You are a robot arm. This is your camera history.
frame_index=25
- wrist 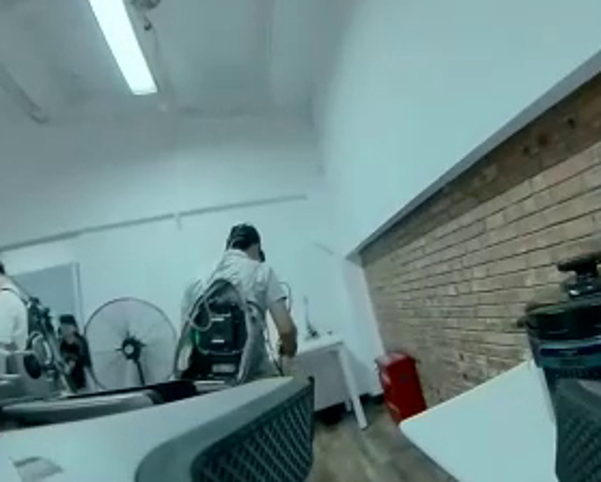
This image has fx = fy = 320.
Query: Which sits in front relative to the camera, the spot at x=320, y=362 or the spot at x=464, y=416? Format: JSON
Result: {"result": "spot at x=464, y=416"}
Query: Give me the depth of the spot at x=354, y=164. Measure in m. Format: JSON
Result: {"result_m": 2.20}
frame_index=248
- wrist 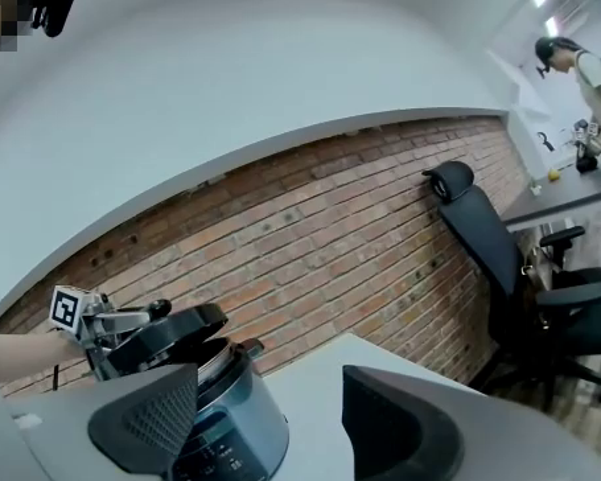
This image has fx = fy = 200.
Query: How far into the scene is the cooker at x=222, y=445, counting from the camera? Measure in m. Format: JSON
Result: {"result_m": 0.15}
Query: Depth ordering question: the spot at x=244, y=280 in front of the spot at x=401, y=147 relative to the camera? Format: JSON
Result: {"result": true}
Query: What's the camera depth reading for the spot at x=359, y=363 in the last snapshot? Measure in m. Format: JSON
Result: {"result_m": 0.43}
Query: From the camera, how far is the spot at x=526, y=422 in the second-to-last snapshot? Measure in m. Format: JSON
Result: {"result_m": 0.46}
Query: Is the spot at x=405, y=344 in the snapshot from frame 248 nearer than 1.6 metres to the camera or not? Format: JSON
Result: {"result": true}
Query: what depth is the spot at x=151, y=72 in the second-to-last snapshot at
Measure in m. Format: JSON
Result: {"result_m": 2.54}
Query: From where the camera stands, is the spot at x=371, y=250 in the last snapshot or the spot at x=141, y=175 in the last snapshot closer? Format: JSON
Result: {"result": "spot at x=141, y=175 in the last snapshot"}
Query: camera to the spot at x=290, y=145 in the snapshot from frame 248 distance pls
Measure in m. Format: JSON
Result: {"result_m": 0.71}
